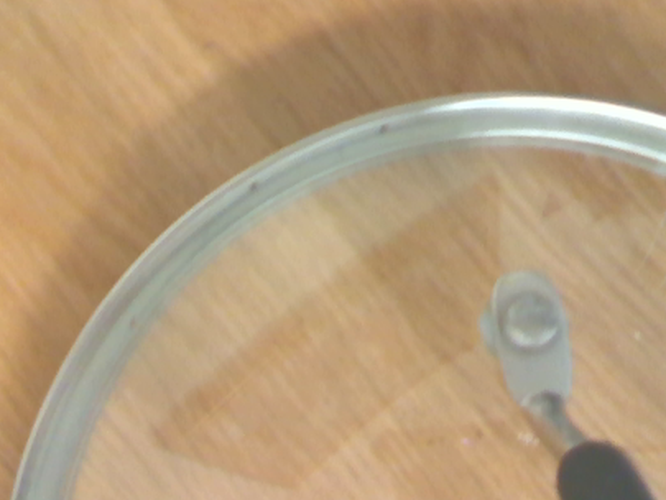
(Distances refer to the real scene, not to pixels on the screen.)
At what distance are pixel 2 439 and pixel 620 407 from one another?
0.104 meters

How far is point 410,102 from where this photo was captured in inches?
6.56

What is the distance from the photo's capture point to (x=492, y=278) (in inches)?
6.73

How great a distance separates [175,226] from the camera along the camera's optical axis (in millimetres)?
163

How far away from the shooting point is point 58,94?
0.164 m

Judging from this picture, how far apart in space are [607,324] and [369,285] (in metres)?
0.041

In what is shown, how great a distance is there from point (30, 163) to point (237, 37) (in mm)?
40

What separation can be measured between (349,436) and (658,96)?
7.8cm

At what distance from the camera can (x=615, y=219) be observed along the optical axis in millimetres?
172

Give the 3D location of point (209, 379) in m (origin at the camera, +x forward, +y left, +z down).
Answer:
(0.168, 0.021, 0.022)

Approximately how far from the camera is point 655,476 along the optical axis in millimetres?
174

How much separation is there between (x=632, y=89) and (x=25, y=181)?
0.103m

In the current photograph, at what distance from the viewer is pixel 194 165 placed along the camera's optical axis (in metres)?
0.166

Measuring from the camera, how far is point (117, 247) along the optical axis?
16.5cm

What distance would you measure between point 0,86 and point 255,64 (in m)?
0.042

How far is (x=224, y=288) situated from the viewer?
0.167 m

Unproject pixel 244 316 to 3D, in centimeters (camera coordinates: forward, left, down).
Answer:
(16.8, 1.5, 1.1)

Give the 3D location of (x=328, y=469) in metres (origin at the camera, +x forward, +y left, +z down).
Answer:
(0.170, 0.001, 0.037)
